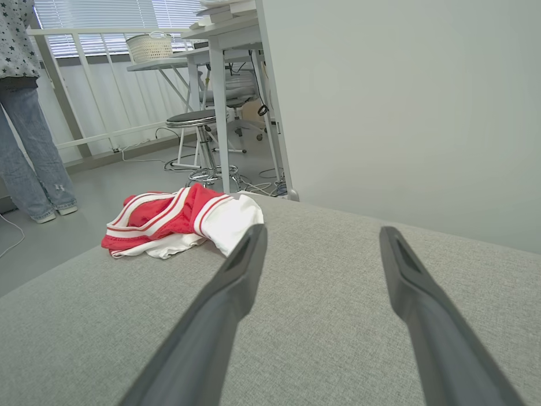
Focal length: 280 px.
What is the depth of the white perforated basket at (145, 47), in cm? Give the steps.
Real span ≈ 26.4 cm
Opposite edges: (128, 51), (170, 42)
Span in the image = sqrt((170 - 128)^2 + (51 - 42)^2) = 43 px
Distance = focal length * real span / span in the image = 280 * 26.4 / 43 = 171.9 cm
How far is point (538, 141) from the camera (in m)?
0.444
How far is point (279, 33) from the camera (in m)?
0.688
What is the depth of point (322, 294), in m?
0.295
